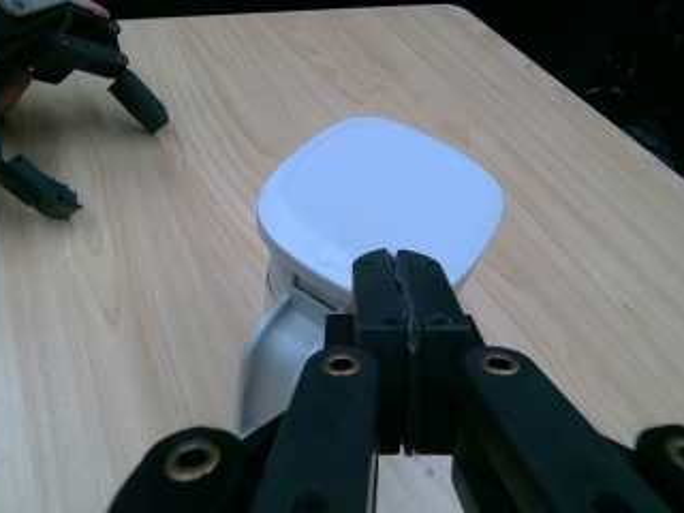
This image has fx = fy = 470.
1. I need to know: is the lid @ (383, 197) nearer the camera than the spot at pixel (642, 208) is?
Yep
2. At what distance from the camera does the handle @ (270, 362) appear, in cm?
About 15.7cm.
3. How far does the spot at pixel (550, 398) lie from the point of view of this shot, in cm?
6.2cm, roughly.
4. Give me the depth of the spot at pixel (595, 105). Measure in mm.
Roughly 1670mm.
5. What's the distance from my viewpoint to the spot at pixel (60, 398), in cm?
Depth: 21.3cm.
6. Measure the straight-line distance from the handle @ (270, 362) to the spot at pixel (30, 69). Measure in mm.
~245mm
